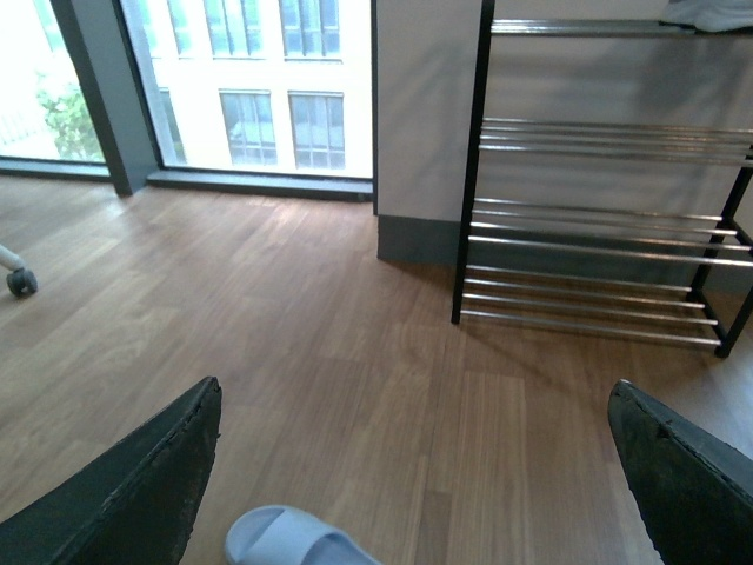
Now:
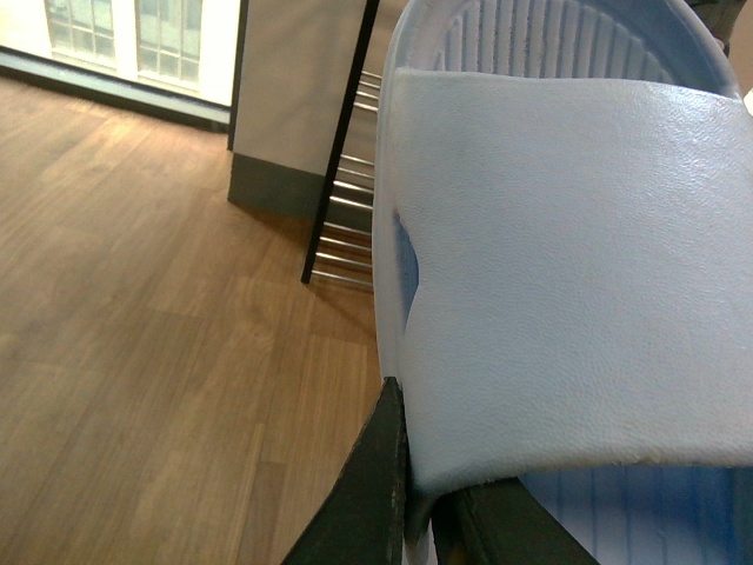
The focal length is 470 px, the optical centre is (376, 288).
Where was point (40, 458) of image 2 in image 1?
[244, 483]
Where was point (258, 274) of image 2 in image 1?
[410, 319]
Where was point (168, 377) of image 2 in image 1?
[339, 414]
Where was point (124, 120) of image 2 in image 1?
[288, 206]
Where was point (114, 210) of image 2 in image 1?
[286, 278]
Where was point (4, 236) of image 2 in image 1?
[209, 308]
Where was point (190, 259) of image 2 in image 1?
[349, 312]
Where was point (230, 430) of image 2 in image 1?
[396, 461]
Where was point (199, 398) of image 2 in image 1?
[367, 432]
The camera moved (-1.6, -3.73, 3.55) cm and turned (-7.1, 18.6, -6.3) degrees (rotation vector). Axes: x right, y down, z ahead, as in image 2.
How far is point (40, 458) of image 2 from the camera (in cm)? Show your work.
Same point in image 1: (244, 483)
Lens distortion: small
With the camera's turn undone = (244, 483) rotated by (7.1, -18.6, 6.3) degrees = (45, 417)
Disparity in y = 417 − 458 = -41 px
Pixels from centre = 417 − 288 = 129 px
Depth = (focal length × move down − pixels from centre × move ahead) ÷ disparity = (470 × (-3.73) − 129 × 3.55) ÷ (-41) = (-1753.1 − 457.95) ÷ (-41) = -2211.05 ÷ (-41) = 53.9 cm
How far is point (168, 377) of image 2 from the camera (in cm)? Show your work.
Same point in image 1: (339, 414)
Lens distortion: small
With the camera's turn undone = (339, 414) rotated by (7.1, -18.6, 6.3) degrees = (167, 347)
Disparity in y = 347 − 377 = -30 px
Pixels from centre = 347 − 288 = 59 px
Depth = (focal length × move down − pixels from centre × move ahead) ÷ disparity = (470 × (-3.73) − 59 × 3.55) ÷ (-30) = (-1753.1 − 209.45) ÷ (-30) = -1962.55 ÷ (-30) = 65.4 cm
